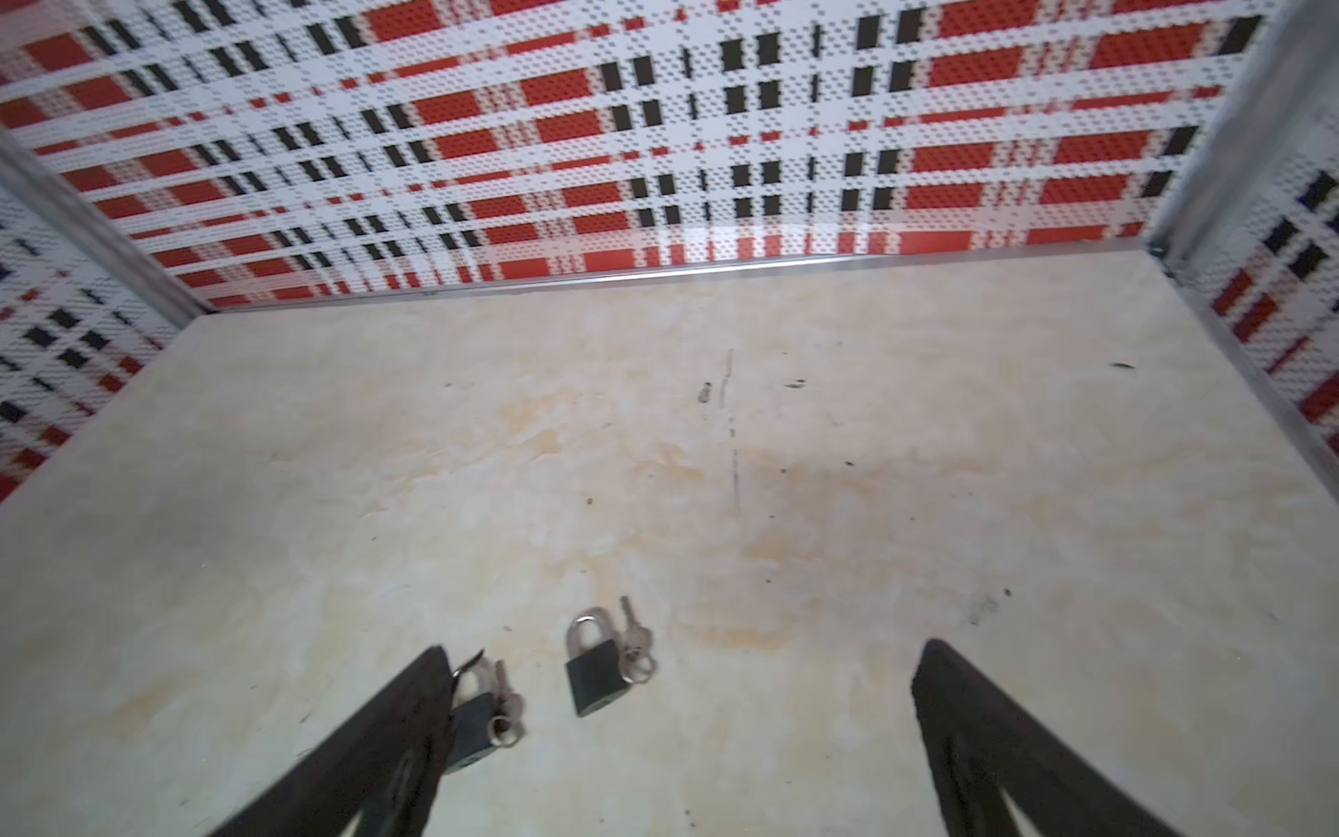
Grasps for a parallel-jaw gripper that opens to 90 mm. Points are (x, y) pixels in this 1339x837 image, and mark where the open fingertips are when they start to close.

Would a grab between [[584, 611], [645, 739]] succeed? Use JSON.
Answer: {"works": true}

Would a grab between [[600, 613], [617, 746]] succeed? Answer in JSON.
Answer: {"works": true}

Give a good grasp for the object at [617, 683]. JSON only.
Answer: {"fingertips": [[598, 630], [619, 723]]}

